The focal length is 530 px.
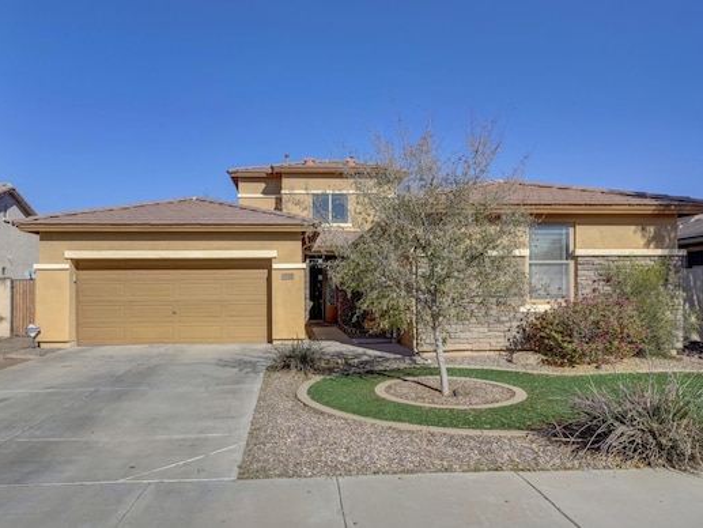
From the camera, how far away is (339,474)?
198 inches

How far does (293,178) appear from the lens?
23.1 metres

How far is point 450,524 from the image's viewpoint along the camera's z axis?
4.08 m

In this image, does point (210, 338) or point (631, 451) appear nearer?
point (631, 451)

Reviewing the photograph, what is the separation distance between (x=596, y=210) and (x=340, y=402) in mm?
8049

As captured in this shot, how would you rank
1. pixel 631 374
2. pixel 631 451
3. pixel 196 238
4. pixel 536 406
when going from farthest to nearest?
pixel 196 238, pixel 631 374, pixel 536 406, pixel 631 451

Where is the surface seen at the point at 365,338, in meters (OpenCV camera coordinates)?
(0.39, 2.21, 15.74)

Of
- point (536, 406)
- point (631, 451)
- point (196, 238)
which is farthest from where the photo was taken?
point (196, 238)

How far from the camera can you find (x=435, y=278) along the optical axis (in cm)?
764

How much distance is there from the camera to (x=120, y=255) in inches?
559

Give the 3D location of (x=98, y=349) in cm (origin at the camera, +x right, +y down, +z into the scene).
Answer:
(-676, 227, 1370)

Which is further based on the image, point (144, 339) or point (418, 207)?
point (144, 339)

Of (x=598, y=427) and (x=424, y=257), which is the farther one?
(x=424, y=257)

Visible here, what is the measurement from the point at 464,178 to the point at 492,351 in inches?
237

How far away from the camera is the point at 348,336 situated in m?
16.5

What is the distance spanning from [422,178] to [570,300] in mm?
6553

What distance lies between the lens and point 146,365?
37.0ft

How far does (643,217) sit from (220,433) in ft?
36.2

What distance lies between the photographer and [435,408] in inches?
289

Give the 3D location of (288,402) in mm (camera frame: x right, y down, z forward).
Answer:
(-951, 2090, 7920)

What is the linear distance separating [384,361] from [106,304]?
8.18 meters

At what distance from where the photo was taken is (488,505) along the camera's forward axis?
4.42 m

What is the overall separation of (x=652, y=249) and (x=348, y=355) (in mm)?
7501
